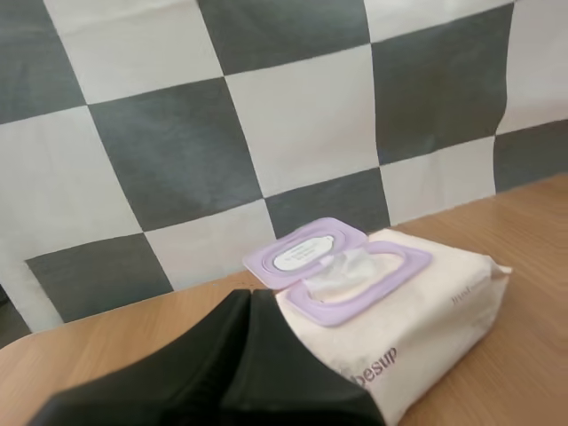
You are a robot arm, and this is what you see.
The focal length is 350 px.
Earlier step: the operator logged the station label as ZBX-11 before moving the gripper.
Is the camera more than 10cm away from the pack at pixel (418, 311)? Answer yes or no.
Yes.
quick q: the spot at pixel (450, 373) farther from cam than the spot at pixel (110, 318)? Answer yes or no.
No.
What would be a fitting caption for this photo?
A robot gripper faces an open pack of wipes in front of a checkered backdrop.
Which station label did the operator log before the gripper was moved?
The operator logged the station label ZBX-11.
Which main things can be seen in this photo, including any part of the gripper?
Wipes pack, wooden surface, checkered backdrop, dark gripper
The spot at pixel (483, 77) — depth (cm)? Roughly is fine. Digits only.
39
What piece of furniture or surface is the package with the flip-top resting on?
A wooden surface
